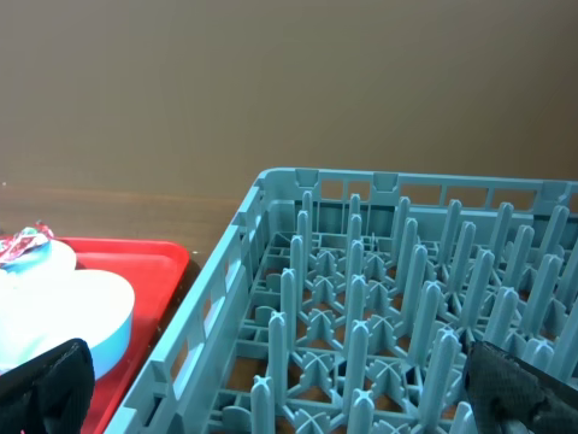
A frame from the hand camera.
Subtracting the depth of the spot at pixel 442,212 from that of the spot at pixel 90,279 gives -10.6 centimeters.
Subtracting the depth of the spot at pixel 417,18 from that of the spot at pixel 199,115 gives 9.0 centimeters.
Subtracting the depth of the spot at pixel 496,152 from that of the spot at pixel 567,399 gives -49.9 centimeters.
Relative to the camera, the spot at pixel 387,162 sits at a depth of 59.0 centimeters.
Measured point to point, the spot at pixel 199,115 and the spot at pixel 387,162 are 29.5 centimeters apart.
